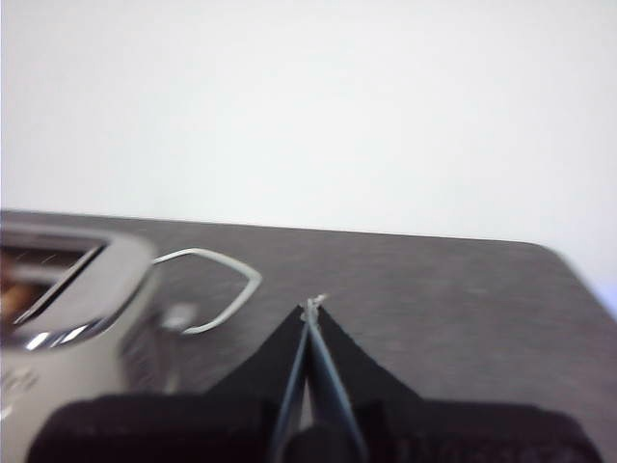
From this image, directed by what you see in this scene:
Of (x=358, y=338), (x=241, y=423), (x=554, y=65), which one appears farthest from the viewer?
(x=554, y=65)

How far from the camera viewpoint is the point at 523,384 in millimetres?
497

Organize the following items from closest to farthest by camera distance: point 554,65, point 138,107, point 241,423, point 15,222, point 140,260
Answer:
point 241,423, point 140,260, point 554,65, point 138,107, point 15,222

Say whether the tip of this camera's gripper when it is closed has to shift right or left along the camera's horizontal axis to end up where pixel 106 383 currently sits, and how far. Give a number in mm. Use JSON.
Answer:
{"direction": "left", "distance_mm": 148}

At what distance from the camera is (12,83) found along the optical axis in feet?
2.35

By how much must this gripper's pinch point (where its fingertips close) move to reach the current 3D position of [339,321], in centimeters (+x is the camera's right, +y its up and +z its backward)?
(3.2, -9.7, -44.6)

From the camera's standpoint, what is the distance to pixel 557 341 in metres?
0.56

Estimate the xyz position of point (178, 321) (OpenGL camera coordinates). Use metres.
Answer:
(-0.115, -0.077, -0.366)

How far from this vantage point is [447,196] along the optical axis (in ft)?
2.49

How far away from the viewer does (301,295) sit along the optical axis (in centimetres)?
62.7

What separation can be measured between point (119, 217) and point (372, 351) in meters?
0.56

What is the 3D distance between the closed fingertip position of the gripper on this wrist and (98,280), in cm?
25.7

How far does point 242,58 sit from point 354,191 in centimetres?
28.3

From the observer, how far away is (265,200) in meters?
0.79

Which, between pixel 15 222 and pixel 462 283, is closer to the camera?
pixel 462 283

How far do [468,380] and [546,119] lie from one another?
1.426ft

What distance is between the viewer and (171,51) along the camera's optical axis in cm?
67.5

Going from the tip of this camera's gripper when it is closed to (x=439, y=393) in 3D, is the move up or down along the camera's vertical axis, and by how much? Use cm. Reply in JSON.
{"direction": "down", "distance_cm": 15.4}

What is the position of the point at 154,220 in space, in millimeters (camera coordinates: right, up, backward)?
(-302, 18, -815)

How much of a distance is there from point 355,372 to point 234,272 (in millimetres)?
599

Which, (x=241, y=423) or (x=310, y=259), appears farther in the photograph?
(x=310, y=259)

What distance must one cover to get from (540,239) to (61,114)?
860 mm

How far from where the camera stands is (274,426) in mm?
71

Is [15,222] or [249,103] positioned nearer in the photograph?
[249,103]

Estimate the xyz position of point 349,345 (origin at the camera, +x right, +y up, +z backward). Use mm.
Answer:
(8, -27, -102)

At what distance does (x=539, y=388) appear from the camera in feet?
1.62

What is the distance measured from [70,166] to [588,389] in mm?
852
